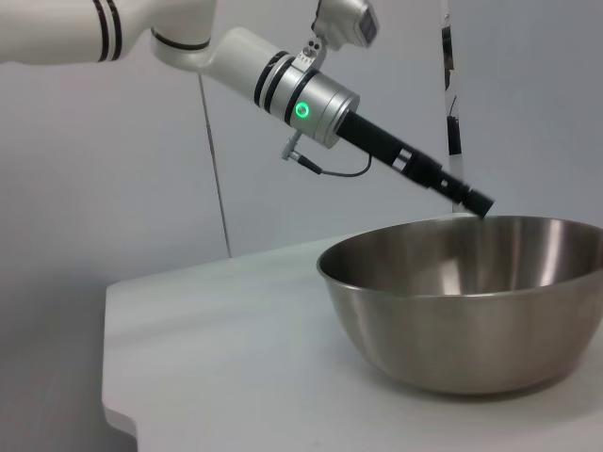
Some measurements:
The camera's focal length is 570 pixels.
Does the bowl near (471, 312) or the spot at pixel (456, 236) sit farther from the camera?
spot at pixel (456, 236)
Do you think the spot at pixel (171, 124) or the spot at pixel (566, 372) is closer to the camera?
spot at pixel (566, 372)
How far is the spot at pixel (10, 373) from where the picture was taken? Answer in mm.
913
